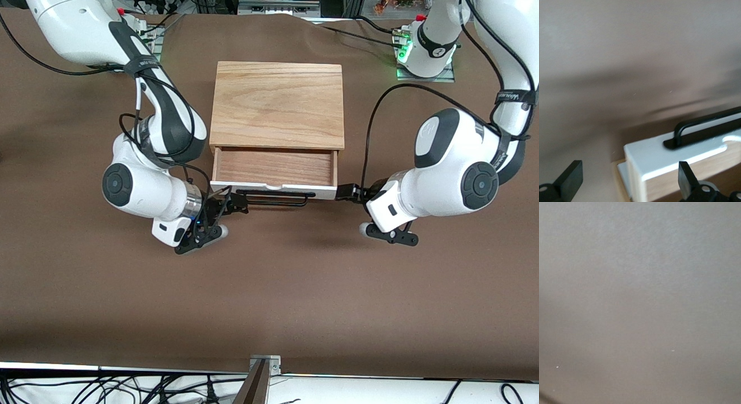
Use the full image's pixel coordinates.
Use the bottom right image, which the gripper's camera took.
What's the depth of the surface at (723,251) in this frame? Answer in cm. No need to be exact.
28 centimeters.
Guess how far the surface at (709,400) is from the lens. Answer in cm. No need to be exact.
28 centimeters.
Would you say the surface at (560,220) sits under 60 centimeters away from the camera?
Yes.
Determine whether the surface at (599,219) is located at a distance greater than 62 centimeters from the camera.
No.
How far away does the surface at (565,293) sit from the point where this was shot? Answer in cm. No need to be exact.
32 centimeters.
